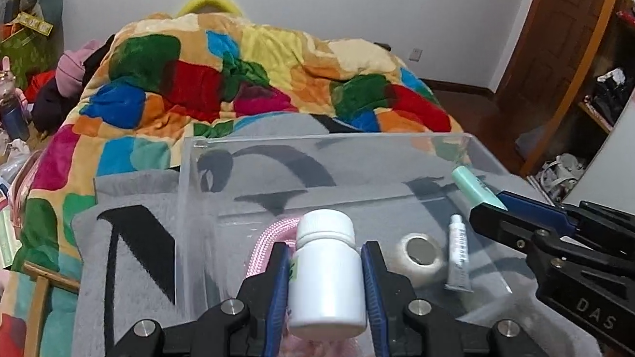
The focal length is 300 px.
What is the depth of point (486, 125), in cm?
187.4
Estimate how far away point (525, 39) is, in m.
1.74
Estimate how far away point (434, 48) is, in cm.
185.3
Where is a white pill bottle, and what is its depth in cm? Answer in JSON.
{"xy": [326, 275], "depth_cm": 9.6}
